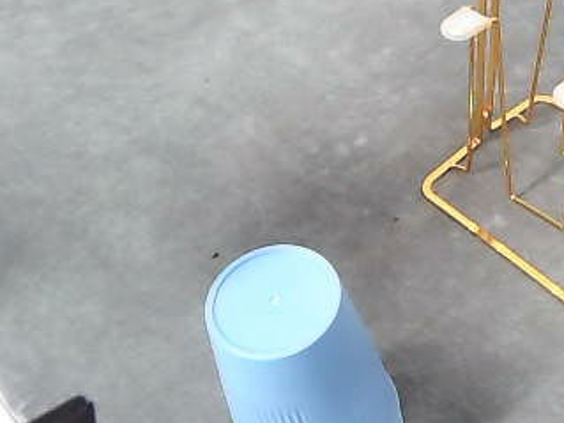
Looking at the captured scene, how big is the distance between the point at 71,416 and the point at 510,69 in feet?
1.78

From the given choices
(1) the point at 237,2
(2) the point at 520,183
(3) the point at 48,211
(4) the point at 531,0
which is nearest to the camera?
(2) the point at 520,183

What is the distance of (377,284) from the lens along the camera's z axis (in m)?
0.50

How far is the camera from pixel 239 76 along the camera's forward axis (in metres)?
0.65

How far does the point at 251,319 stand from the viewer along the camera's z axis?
32.8 centimetres

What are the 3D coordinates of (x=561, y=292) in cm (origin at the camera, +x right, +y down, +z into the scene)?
(16.7, 4.9, 46.3)

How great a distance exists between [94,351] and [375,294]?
0.580 feet

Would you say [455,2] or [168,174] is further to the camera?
[455,2]

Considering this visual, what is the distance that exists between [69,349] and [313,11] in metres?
0.35

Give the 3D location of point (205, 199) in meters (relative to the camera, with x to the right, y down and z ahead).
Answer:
(-0.053, -0.009, 0.572)

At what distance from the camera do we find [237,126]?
61.4cm

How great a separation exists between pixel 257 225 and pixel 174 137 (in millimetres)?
117

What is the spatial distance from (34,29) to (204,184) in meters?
0.27

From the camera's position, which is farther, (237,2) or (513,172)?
(237,2)

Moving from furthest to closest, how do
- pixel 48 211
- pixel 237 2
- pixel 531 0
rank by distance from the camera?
pixel 237 2, pixel 531 0, pixel 48 211

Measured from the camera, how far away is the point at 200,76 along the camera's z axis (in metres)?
0.66

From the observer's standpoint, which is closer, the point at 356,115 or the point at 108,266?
the point at 108,266

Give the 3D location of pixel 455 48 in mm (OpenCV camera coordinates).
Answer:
(137, -130, 626)

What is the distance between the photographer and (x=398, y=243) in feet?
1.69

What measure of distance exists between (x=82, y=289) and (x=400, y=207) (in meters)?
0.22

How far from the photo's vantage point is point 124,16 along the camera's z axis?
732mm

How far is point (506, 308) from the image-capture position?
0.47m

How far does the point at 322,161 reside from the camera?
574 mm
